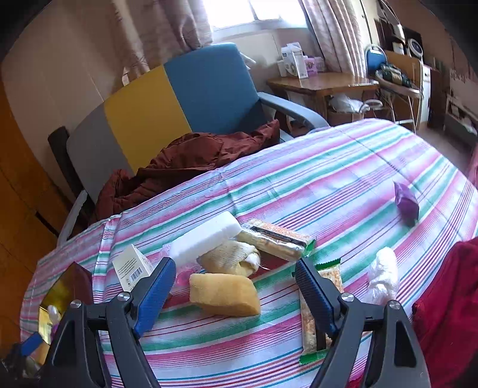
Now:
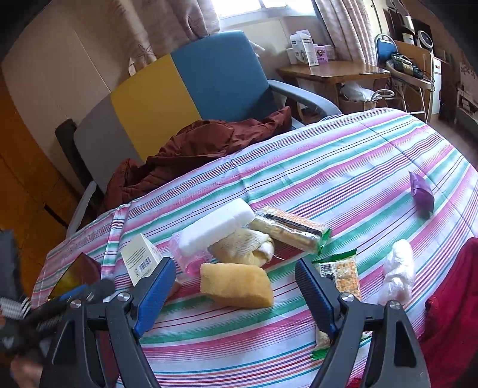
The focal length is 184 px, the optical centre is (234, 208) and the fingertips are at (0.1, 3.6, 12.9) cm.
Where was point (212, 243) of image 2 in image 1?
[201, 254]
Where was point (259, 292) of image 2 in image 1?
[246, 300]
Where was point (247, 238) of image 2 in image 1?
[234, 249]
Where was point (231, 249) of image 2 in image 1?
[219, 260]
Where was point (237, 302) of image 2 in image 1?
[225, 310]
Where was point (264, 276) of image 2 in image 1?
[251, 285]
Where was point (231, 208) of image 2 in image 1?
[219, 221]
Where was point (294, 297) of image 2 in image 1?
[281, 305]
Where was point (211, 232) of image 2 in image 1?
[200, 244]
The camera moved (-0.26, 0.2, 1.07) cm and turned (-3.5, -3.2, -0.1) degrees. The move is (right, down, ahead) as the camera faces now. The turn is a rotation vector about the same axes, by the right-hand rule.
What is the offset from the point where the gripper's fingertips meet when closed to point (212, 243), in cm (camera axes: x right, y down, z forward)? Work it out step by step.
Same point in image 1: (201, 254)
Lens distortion: small
With the camera's turn undone = (201, 254) rotated by (3.5, 3.2, 0.1) degrees = (212, 242)
Shift in y = 242 - 243 = -1 px, too small to triangulate
Depth by eye ~ 21.0 cm
Right of the camera = (x - centre x) * depth / focal length = (212 - 234) * 21.0 / 184 = -2.5 cm
Down from the camera = (y - centre y) * depth / focal length = (243 - 208) * 21.0 / 184 = 4.0 cm
From the fingertips = (right, down, depth) - fingertips = (-2.5, 4.0, 21.0) - (0.1, 3.6, 12.9) = (-2.6, 0.4, 8.1) cm
Between the fingers? no
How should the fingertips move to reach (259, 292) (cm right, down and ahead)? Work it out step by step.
Same point in image 1: (246, 300)
Lens distortion: small
With the camera's turn undone = (246, 300) rotated by (3.5, 3.2, 0.1) degrees = (256, 287)
Shift in y = 287 - 292 = -5 px, too small to triangulate
Depth by eye ~ 16.3 cm
Right of the camera ~ 2.4 cm
Down from the camera ~ 8.1 cm
From the fingertips = (right, down, depth) - fingertips = (2.4, 8.1, 16.3) - (0.1, 3.6, 12.9) = (2.3, 4.5, 3.4) cm
Between the fingers? no
